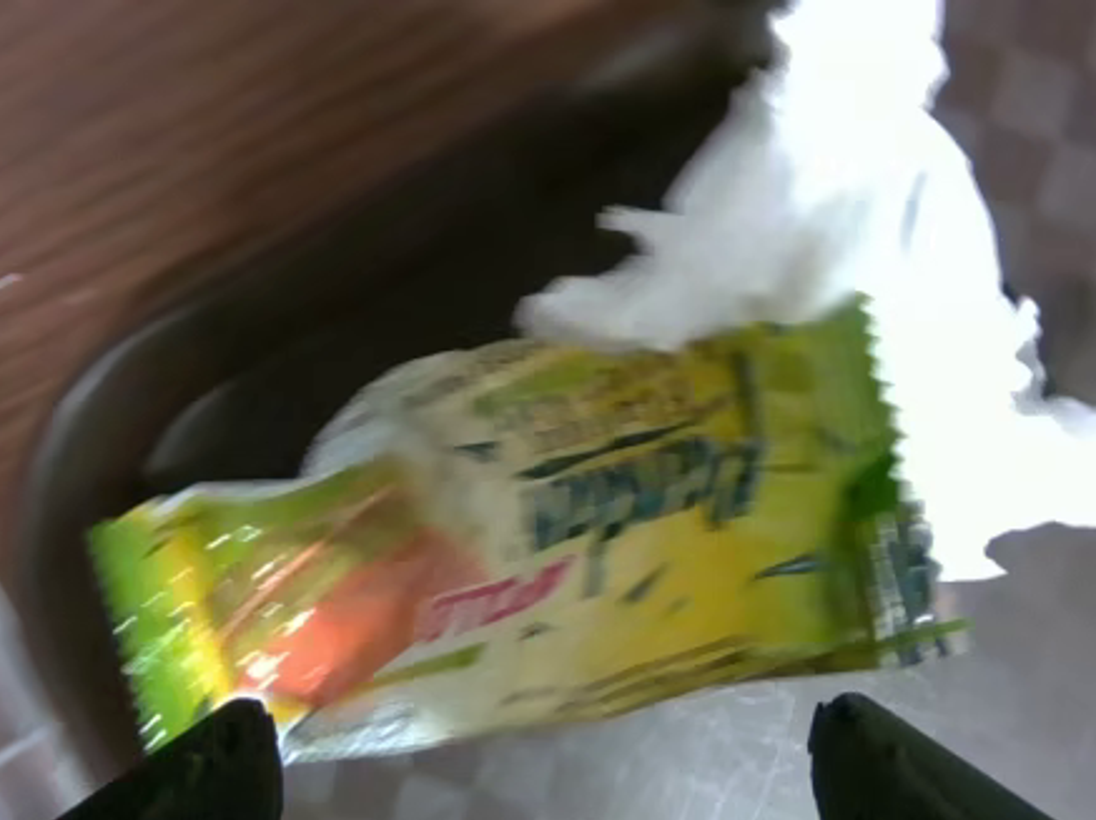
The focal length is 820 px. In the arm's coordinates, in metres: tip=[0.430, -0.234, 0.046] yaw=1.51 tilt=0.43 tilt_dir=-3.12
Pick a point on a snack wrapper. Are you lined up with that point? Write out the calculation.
Snack wrapper: at (620, 537)
Spot straight below the gripper: (533, 720)
Error right in the picture ~ 0.010 m
Error up in the picture ~ 0.024 m
Picture right, in the arm's axes = (cos(yaw), sin(yaw)) = (cos(1.51), sin(1.51)) = (0.061, 0.998)
Picture up, in the arm's axes = (-sin(yaw), cos(yaw)) = (-0.998, 0.061)
Move = error right * picture right + error up * picture up = 0.010 * (0.061, 0.998) + 0.024 * (-0.998, 0.061) = (-0.023, 0.011) m
Goal = tip + move = (0.430, -0.234) + (-0.023, 0.011) = (0.407, -0.223) m
Length of the move = sqrt((-0.023)**2 + 0.011**2) = 0.025 m
Lined up (within 0.02 m)? 0.025 >= 0.02, so no
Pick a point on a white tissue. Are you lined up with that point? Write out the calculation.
White tissue: at (826, 209)
Spot straight below the gripper: (533, 720)
Error right in the picture ~ 0.035 m
Error up in the picture ~ 0.064 m
Picture right, in the arm's axes = (cos(yaw), sin(yaw)) = (cos(1.51), sin(1.51)) = (0.061, 0.998)
Picture up, in the arm's axes = (-sin(yaw), cos(yaw)) = (-0.998, 0.061)
Move = error right * picture right + error up * picture up = 0.035 * (0.061, 0.998) + 0.064 * (-0.998, 0.061) = (-0.062, 0.039) m
Goal = tip + move = (0.430, -0.234) + (-0.062, 0.039) = (0.368, -0.195) m
Length of the move = sqrt((-0.062)**2 + 0.039**2) = 0.073 m
Lined up (within 0.02 m)? 0.073 >= 0.02, so no
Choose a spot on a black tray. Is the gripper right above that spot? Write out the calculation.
Black tray: at (201, 402)
Spot straight below the gripper: (533, 720)
Error right in the picture ~ -0.060 m
Error up in the picture ~ 0.040 m
Picture right, in the arm's axes = (cos(yaw), sin(yaw)) = (cos(1.51), sin(1.51)) = (0.061, 0.998)
Picture up, in the arm's axes = (-sin(yaw), cos(yaw)) = (-0.998, 0.061)
Move = error right * picture right + error up * picture up = -0.060 * (0.061, 0.998) + 0.040 * (-0.998, 0.061) = (-0.044, -0.057) m
Goal = tip + move = (0.430, -0.234) + (-0.044, -0.057) = (0.386, -0.291) m
Length of the move = sqrt((-0.044)**2 + (-0.057)**2) = 0.072 m
Lined up (within 0.02 m)? 0.072 >= 0.02, so no
